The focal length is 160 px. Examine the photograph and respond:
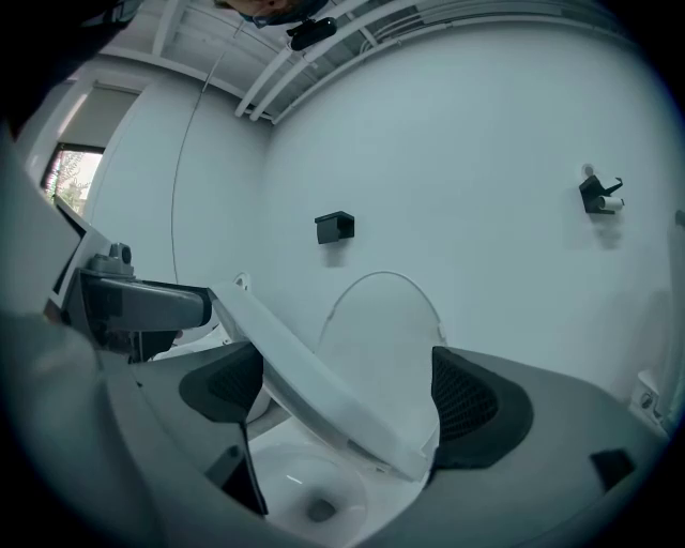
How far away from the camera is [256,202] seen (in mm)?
1478

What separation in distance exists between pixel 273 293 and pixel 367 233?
877 millimetres

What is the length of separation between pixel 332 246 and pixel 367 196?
31.0 cm

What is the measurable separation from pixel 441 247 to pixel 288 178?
122.7 centimetres

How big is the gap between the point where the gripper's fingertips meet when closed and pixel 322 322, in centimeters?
79.6

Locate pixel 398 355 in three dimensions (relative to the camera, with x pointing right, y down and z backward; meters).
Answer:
(0.119, 0.191, -0.318)

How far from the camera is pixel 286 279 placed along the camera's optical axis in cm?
107.8

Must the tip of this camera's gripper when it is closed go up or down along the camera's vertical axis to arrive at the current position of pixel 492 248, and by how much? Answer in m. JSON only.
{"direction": "up", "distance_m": 0.120}

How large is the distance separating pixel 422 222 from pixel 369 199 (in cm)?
27.3

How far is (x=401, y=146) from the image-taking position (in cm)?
61.9

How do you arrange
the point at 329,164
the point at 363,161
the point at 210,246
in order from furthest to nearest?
the point at 210,246, the point at 329,164, the point at 363,161

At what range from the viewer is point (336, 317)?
44.6 cm

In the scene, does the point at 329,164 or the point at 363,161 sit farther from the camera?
the point at 329,164

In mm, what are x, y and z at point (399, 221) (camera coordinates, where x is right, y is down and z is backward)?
(227, -197, -626)

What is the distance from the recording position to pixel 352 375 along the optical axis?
36.8 centimetres

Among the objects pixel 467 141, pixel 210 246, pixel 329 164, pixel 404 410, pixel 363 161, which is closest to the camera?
pixel 404 410

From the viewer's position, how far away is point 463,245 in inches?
18.86

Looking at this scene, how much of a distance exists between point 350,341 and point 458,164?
0.74 meters

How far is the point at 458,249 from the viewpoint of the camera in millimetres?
490

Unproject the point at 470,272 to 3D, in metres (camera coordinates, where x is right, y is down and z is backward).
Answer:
(0.426, 0.012, -0.463)

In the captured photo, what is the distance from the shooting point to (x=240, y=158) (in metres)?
1.30

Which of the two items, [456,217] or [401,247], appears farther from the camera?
[401,247]

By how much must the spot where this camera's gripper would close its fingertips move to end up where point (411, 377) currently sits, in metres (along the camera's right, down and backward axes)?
(0.148, 0.175, -0.180)

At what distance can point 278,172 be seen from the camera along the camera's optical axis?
4.208 feet

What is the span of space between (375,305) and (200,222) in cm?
154.2

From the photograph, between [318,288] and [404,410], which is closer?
[404,410]

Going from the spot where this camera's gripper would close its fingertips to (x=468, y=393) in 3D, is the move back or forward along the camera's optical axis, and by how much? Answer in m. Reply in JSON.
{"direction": "back", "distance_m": 0.062}
